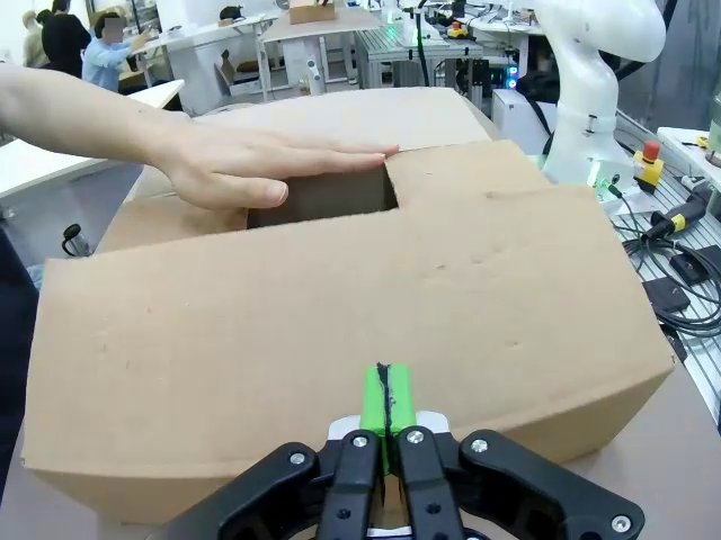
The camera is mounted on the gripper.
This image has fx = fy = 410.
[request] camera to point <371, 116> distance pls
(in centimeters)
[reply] ~37.8 cm.
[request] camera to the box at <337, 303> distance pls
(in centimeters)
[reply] ~19.5 cm.
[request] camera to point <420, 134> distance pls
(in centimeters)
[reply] ~35.3 cm.
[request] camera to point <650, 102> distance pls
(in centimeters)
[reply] ~249.0 cm.
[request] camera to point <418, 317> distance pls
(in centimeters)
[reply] ~18.7 cm.
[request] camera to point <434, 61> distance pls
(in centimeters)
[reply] ~182.6 cm.
